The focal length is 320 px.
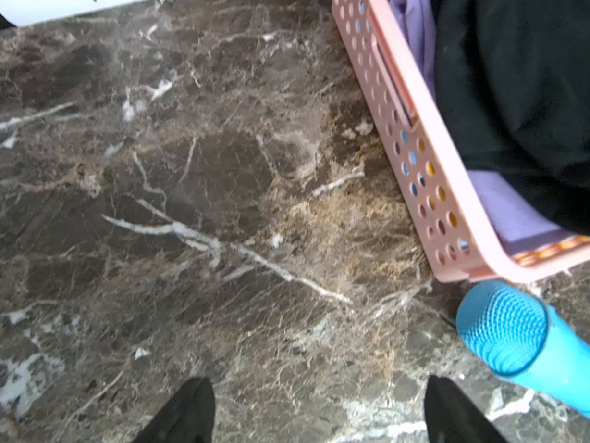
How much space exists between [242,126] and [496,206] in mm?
179

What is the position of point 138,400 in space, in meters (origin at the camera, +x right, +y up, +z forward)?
(-0.088, -0.095, 0.195)

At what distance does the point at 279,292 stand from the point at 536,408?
0.176 metres

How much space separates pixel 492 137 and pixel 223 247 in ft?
0.577

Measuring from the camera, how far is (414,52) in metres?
0.201

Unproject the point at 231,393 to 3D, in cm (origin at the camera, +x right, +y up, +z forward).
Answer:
(-3.6, -9.4, 19.6)

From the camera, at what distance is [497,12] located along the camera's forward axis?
179mm

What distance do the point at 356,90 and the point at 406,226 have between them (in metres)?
0.113

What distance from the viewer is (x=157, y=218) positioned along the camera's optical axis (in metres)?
0.225

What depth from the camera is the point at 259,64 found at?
0.864 ft

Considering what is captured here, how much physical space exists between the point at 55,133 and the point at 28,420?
0.556ft

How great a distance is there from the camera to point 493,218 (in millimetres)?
162

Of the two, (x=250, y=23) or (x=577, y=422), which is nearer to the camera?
(x=577, y=422)

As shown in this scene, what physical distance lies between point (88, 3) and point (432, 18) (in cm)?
28.8

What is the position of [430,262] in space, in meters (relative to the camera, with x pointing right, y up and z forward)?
(0.092, -0.026, 0.213)

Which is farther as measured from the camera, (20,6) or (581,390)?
(20,6)

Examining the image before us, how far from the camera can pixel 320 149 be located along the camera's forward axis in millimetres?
244

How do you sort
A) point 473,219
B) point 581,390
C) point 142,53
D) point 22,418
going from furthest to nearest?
point 142,53 > point 22,418 > point 581,390 > point 473,219

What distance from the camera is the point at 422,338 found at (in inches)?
8.14

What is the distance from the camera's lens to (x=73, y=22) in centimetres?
26.9

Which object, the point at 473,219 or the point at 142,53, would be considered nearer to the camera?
the point at 473,219

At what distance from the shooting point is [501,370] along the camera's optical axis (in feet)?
0.576

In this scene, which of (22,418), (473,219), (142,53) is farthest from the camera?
(142,53)
